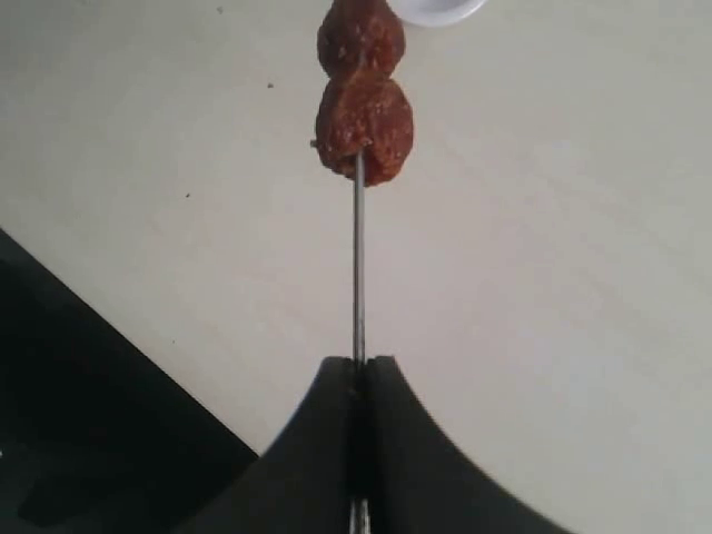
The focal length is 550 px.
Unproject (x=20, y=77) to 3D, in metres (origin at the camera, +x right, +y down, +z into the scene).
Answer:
(-0.207, -0.104, 0.343)

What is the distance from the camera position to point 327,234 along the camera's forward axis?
0.292 meters

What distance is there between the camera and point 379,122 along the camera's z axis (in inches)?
4.34

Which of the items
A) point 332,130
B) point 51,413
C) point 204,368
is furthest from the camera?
point 51,413

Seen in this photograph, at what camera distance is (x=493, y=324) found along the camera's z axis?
0.269 m

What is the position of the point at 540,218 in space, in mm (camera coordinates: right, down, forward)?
(90, -13, 266)

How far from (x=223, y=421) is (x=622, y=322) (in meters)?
0.210

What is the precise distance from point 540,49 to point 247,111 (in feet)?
0.512

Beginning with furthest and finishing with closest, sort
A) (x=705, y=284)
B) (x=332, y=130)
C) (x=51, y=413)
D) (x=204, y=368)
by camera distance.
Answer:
(x=51, y=413)
(x=204, y=368)
(x=705, y=284)
(x=332, y=130)

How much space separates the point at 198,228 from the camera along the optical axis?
0.311 meters

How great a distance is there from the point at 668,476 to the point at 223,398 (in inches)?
8.68

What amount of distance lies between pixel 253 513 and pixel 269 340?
0.777 feet

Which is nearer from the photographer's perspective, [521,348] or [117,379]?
[521,348]

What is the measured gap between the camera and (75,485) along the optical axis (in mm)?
325

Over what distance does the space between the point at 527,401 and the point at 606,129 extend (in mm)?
134

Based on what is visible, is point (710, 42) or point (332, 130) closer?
point (332, 130)

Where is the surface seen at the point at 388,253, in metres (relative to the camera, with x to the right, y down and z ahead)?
(0.018, 0.004, 0.283)

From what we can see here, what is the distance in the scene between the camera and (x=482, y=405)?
26.8 centimetres

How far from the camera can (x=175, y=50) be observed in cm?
31.9

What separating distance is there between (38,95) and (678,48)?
1.159 ft

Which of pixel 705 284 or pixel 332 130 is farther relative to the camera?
pixel 705 284

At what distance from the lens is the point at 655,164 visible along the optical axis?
0.836ft

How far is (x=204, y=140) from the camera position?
312mm
